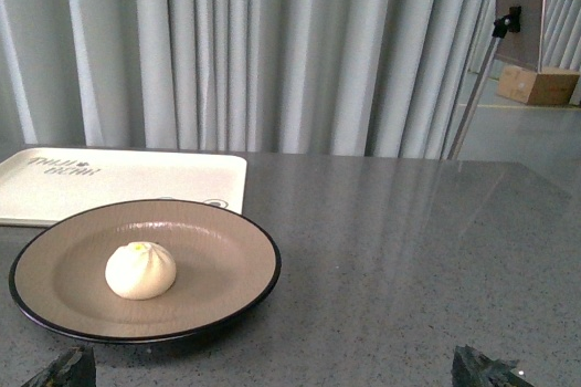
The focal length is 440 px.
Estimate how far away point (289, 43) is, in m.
0.71
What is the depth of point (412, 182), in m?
0.67
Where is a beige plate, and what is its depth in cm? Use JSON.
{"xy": [226, 259], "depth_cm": 40.1}
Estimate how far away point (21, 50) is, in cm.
71.0
